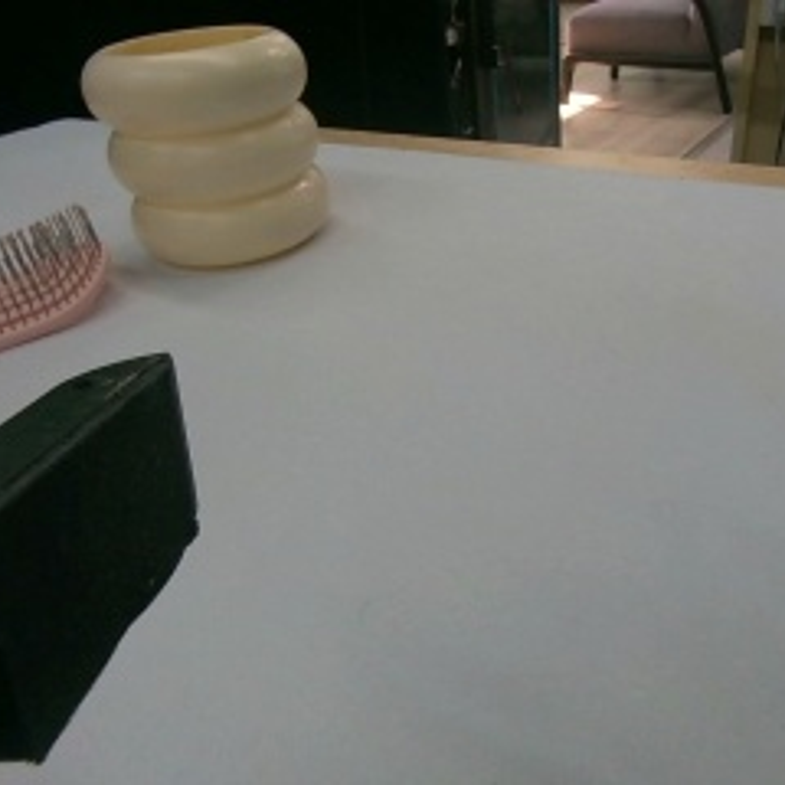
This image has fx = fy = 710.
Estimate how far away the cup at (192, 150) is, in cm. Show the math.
Actual size ≈ 9.9 cm
Edges: (108, 164), (315, 130)
Size in pixels = √((315 - 108)² + (164 - 130)²) = 210 px
Distance from the camera = focal length · actual size / size in pixels = 710 · 9.9 / 210 = 33.5 cm
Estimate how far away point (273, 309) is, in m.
0.318
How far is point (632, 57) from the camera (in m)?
3.366
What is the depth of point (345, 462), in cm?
22.6
